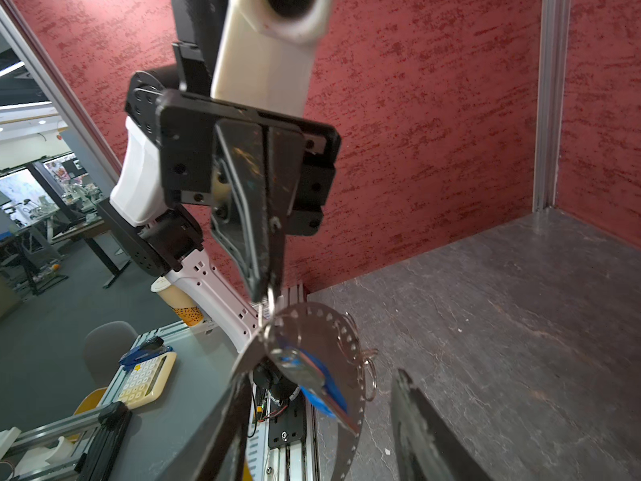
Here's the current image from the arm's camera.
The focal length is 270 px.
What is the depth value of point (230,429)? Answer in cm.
7.8 cm
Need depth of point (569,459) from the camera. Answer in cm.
35.9 cm
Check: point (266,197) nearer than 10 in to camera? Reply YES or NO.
YES
